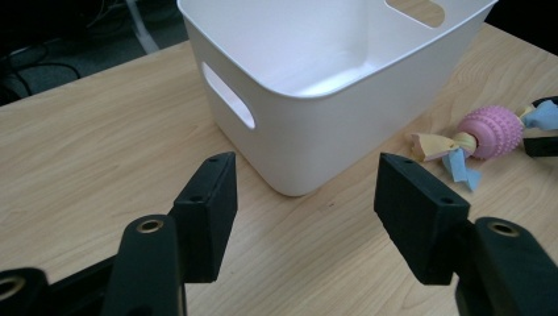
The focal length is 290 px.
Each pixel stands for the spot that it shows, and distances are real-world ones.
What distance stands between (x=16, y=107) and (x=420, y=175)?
18.81 inches

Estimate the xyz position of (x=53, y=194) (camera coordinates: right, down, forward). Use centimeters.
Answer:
(-23.5, 3.7, 29.5)

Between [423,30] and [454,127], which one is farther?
[454,127]

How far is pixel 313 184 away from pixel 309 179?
1.7 centimetres

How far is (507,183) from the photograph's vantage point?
30.9 centimetres

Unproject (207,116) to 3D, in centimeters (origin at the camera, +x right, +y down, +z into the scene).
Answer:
(-9.1, -5.3, 36.1)

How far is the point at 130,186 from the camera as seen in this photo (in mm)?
300

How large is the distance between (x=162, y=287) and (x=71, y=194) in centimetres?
31.3

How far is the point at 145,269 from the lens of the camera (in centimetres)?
5.5

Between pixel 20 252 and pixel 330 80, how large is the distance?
391mm

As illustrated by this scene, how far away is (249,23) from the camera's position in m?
0.315

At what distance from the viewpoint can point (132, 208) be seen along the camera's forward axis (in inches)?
11.26

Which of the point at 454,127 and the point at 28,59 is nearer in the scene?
the point at 454,127

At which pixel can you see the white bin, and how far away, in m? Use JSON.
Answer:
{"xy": [309, 119], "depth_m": 0.185}

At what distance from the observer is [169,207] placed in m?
0.287

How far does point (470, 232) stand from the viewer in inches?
2.65

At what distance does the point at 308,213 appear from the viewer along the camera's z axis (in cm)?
28.7

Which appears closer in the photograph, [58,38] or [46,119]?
[46,119]
